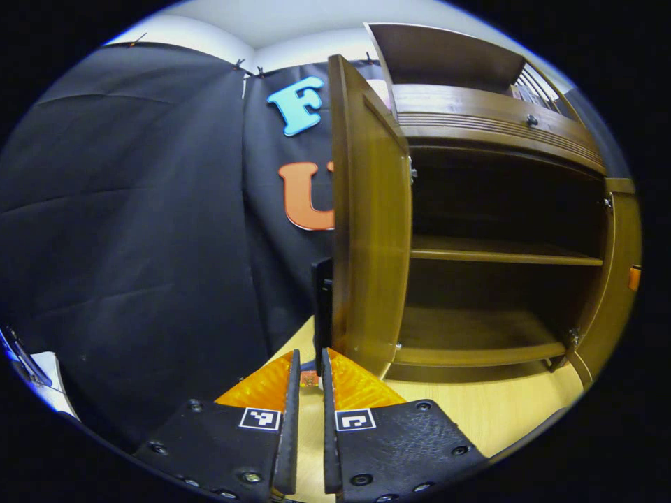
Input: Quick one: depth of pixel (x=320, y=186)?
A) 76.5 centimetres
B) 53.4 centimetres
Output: A
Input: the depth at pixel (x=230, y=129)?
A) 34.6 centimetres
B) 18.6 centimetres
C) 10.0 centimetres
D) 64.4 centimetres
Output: D
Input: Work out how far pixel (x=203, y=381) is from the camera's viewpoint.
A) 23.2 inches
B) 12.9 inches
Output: A
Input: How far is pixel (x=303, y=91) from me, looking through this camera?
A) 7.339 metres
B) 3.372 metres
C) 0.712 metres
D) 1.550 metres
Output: C
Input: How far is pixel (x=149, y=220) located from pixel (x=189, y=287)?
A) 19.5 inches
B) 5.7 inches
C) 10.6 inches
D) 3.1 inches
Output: C
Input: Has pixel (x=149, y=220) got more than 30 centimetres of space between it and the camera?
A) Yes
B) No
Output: A
